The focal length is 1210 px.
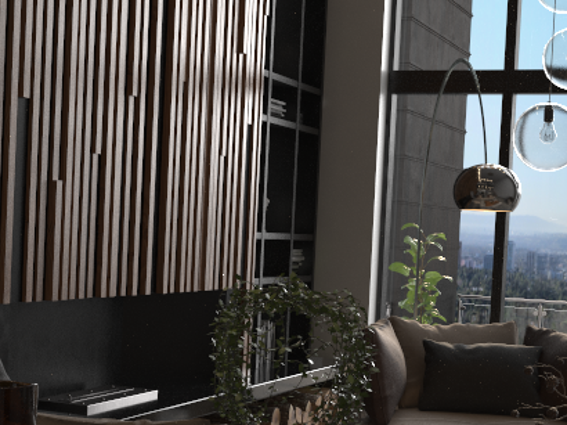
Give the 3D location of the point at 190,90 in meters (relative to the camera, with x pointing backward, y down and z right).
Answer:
(-6.32, -0.63, -0.48)

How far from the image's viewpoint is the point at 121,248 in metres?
5.75

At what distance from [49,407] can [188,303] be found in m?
1.35

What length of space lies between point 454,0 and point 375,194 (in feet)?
4.81

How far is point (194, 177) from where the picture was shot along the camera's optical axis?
641 cm

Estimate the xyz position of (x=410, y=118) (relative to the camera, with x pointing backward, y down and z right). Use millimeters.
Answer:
(-8701, -665, 901)

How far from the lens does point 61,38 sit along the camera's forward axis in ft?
17.0

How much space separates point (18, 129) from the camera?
4.95 metres

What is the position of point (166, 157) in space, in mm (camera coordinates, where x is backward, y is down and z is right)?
(-6103, -275, -588)

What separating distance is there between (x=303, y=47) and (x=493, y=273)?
2.08m

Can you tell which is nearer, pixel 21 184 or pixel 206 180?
pixel 21 184

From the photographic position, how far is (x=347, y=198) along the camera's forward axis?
28.1 ft

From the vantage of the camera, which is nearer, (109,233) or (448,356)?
(109,233)

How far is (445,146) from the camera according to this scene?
28.2 ft

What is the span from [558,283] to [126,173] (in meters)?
3.69

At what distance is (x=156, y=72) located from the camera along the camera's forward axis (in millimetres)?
5965

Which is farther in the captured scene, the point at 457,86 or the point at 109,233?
the point at 457,86

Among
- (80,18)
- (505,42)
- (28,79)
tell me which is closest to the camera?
(28,79)

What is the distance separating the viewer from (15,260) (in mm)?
4958

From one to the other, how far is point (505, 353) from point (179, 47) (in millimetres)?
2394

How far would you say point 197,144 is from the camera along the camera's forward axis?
21.2ft

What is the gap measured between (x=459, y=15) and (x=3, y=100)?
14.8ft

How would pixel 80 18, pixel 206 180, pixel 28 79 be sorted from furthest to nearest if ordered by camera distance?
1. pixel 206 180
2. pixel 80 18
3. pixel 28 79
